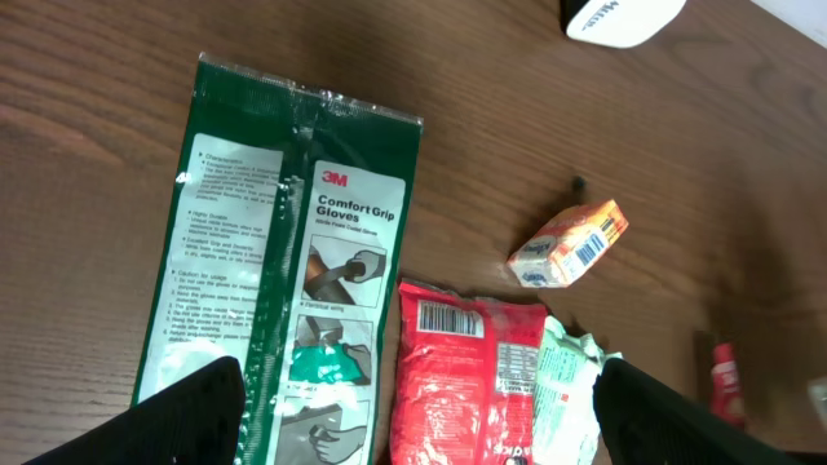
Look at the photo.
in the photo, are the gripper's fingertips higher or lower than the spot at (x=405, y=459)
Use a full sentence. In the photo, the gripper's fingertips appear higher than the spot at (x=405, y=459).
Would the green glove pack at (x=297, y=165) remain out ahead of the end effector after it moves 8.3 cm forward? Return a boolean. true
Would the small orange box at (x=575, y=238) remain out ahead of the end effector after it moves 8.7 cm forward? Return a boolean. true
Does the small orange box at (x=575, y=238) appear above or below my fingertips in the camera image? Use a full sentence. In the camera image, the small orange box at (x=575, y=238) is above the fingertips.
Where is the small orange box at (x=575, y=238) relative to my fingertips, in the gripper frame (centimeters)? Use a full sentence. Measured from the fingertips in the gripper's frame, the small orange box at (x=575, y=238) lies 10.7 cm to the right, 5.4 cm down and 18.0 cm forward.
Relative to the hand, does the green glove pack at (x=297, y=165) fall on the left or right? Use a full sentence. From the hand's current position, the green glove pack at (x=297, y=165) is to the left.
